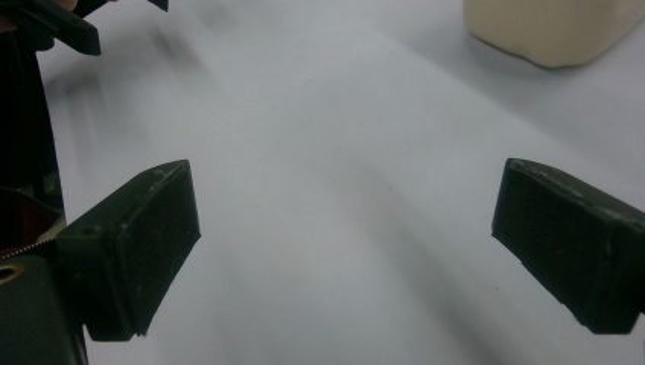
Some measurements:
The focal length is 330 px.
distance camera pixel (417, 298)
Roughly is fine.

Seen from the camera, pixel (417, 298) lies at a depth of 6 inches.

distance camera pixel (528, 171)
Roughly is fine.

The distance from the camera to pixel (528, 171) is 3 inches.

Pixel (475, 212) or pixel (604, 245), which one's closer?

Of the two, pixel (604, 245) and pixel (475, 212), the one nearest the camera is pixel (604, 245).

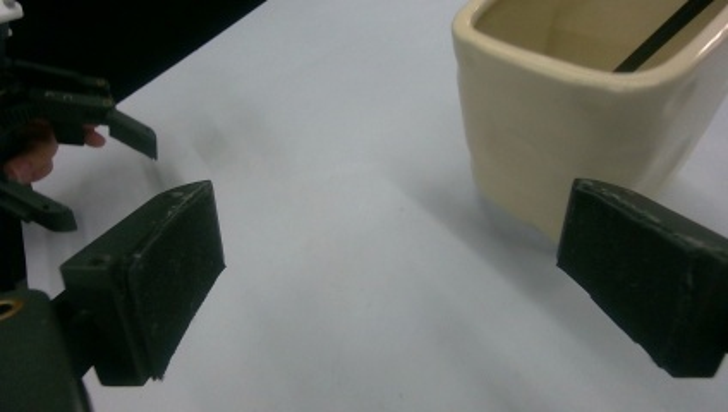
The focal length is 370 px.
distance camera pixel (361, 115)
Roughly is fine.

Seen from the camera, pixel (361, 115) lies at a depth of 12 inches.

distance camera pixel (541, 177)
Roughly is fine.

The distance from the camera to pixel (541, 177) is 6 inches.

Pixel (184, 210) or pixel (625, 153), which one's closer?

Of the two, pixel (625, 153) and pixel (184, 210), the one nearest the camera is pixel (184, 210).

